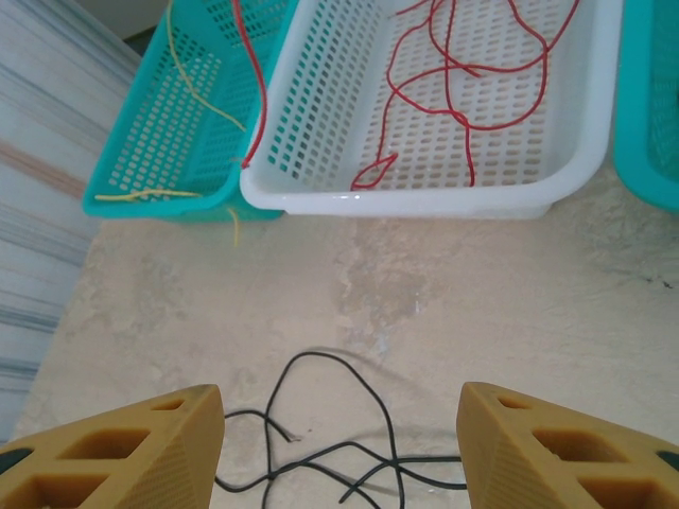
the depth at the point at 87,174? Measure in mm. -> 721 millimeters
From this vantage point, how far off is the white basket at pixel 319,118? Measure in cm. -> 40.9 centimeters
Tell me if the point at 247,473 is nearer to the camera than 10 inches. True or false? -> false
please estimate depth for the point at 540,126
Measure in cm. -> 34.0 centimeters
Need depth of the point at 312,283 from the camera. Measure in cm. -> 40.9 centimeters
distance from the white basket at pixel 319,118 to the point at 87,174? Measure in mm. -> 521 millimeters
